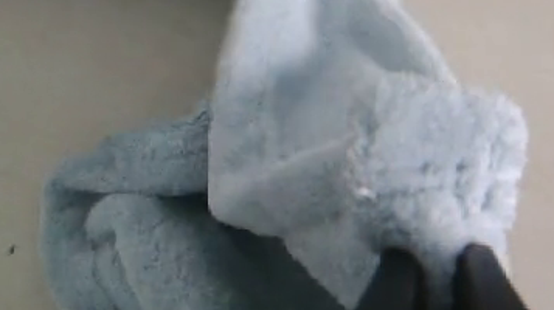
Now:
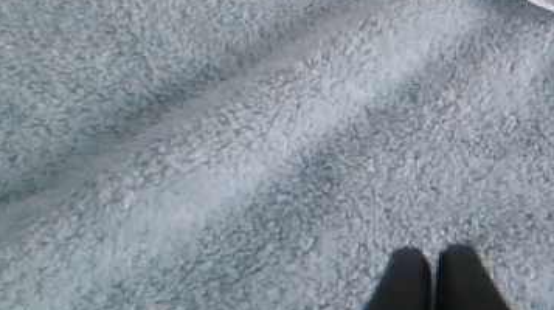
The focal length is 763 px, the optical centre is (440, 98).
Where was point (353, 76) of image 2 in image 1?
hidden
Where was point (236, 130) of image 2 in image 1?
out of view
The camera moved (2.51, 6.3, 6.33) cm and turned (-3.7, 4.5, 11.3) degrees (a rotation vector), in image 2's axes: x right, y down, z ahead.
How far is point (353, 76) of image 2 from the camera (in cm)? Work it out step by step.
Same point in image 1: hidden, so can't triangulate
Depth by eye ~ 25.4 cm
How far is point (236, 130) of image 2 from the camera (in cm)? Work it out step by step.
Same point in image 1: out of view, so can't triangulate
Depth by eye ~ 24.3 cm
